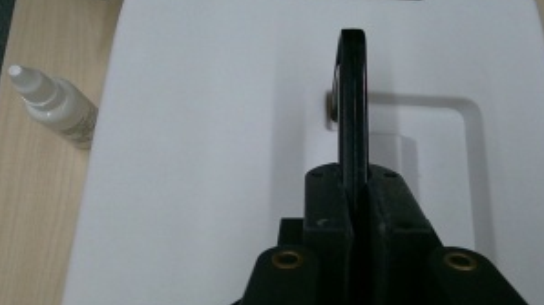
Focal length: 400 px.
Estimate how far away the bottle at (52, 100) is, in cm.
23.8
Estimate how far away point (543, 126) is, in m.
0.159
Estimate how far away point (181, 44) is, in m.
0.158
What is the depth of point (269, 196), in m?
0.140
